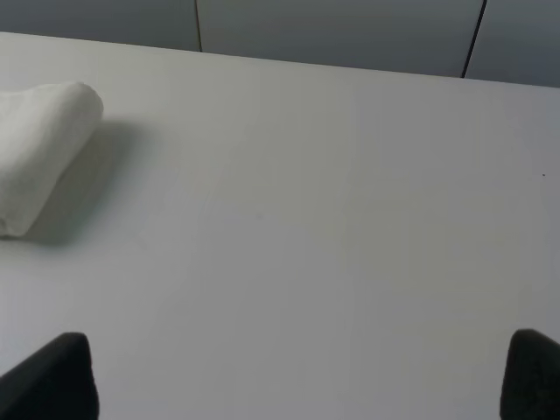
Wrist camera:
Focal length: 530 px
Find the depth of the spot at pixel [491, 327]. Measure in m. The camera is 0.420 m from the spot at pixel [491, 327].
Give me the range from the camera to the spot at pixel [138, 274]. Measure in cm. Its depth is about 44.2 cm.
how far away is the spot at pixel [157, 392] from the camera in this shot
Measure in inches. Looks like 14.9 in.
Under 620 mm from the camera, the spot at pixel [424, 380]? Yep
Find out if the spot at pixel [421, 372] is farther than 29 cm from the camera Yep
